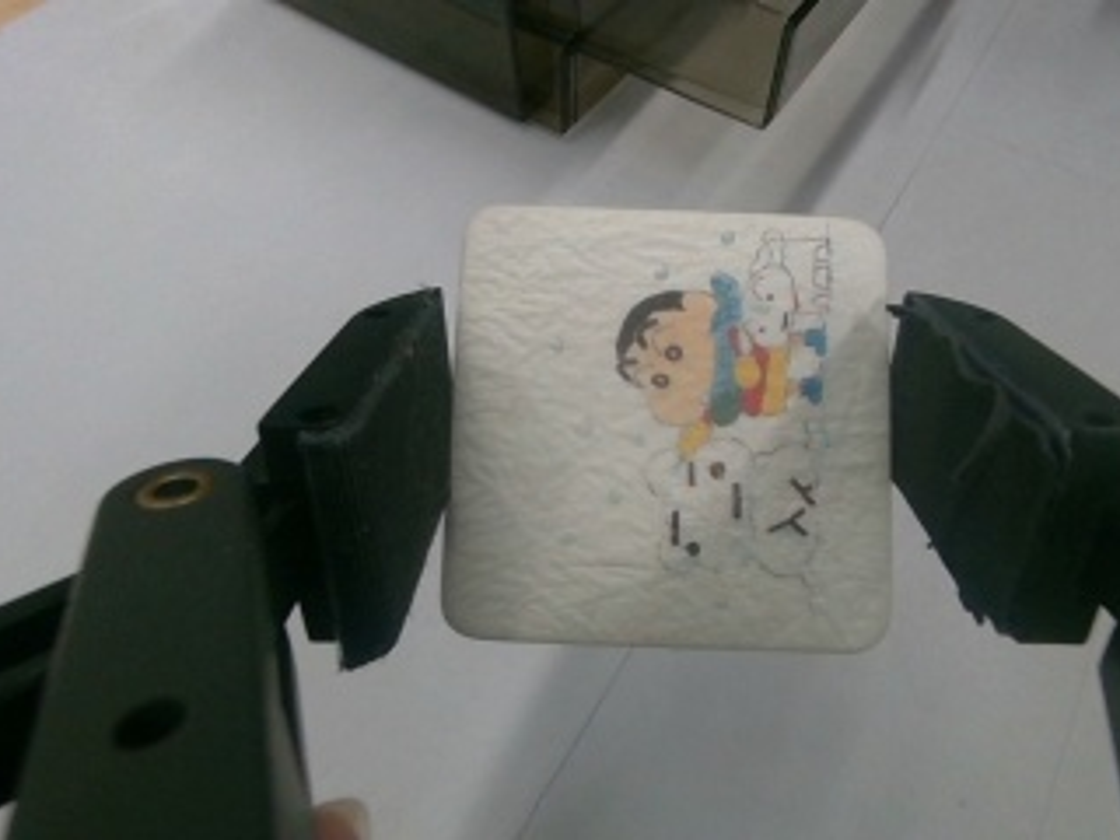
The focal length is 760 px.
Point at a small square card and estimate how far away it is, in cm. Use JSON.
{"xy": [666, 505], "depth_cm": 9.1}
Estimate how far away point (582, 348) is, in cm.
9.4
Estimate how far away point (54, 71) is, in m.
0.264
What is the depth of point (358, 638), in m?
0.079
